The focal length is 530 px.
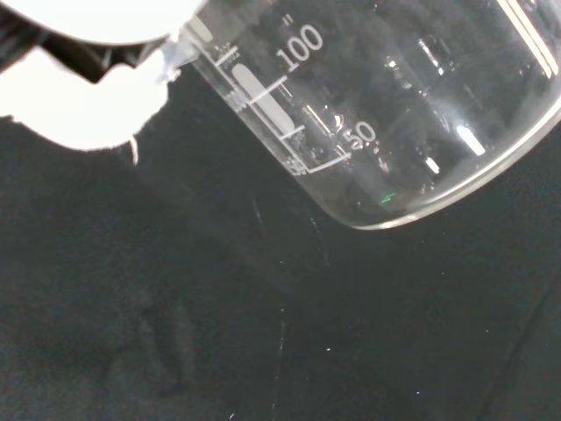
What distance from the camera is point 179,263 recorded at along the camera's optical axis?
267 millimetres

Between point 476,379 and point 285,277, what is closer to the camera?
point 285,277

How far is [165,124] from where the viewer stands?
0.261 m

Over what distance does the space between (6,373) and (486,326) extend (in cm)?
28.7

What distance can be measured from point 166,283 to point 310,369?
0.098 meters

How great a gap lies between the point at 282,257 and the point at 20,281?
0.127 meters

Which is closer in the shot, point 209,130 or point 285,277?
point 209,130

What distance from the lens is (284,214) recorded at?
292mm

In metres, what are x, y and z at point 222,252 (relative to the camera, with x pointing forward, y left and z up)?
(0.277, 0.031, -0.021)

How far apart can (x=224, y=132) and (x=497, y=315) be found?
227mm

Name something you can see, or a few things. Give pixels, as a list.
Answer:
- tilted glass beaker (378, 104)

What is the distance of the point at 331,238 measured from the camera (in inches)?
12.02

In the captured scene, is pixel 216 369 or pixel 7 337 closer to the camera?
pixel 7 337

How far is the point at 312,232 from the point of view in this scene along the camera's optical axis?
0.984ft

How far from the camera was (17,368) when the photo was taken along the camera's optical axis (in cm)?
23.6

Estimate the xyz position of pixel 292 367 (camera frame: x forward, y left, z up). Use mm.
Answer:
(297, -5, -86)

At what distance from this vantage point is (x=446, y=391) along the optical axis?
348 mm

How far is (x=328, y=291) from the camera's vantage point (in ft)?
1.003
